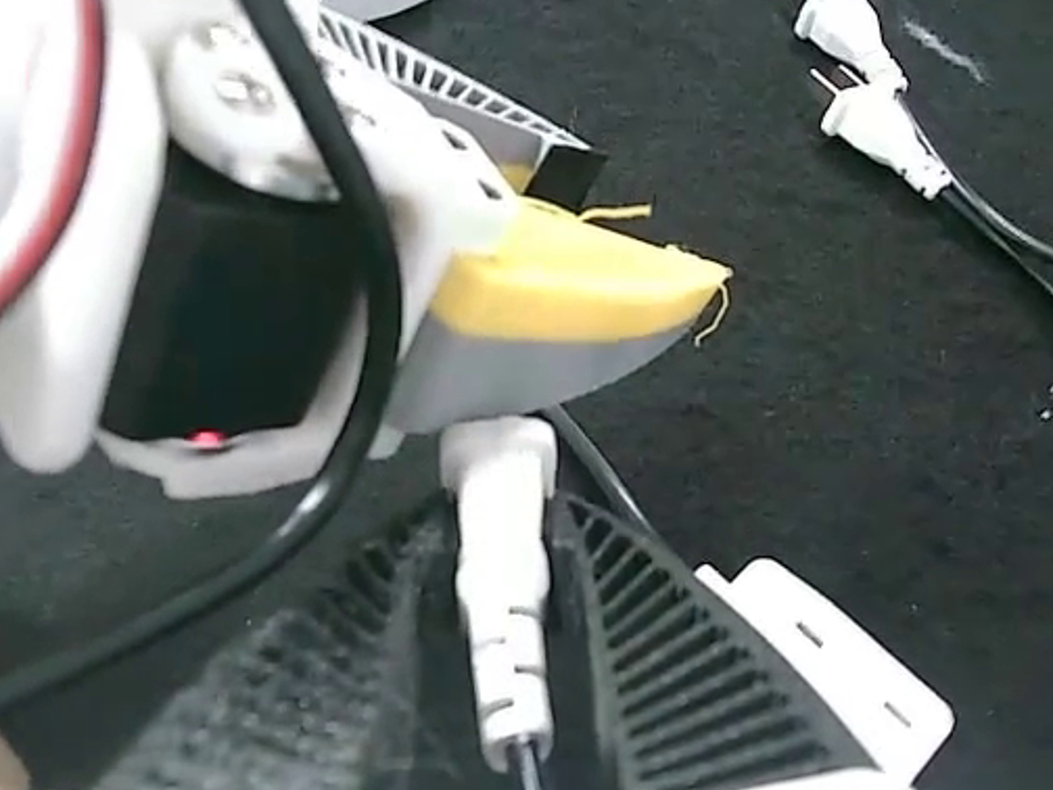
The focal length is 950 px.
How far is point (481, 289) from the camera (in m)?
0.107
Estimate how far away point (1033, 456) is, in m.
0.238
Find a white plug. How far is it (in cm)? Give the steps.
Position in the image: (498, 465)
Endpoints: (499, 419), (499, 770)
Span in pixels = 770 - 419 = 351 px
Physical span ≈ 4.3 cm
Depth = focal length × physical span / span in pixels = 950 × 4.3 / 351 = 11.6 cm
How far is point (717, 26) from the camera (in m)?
0.311
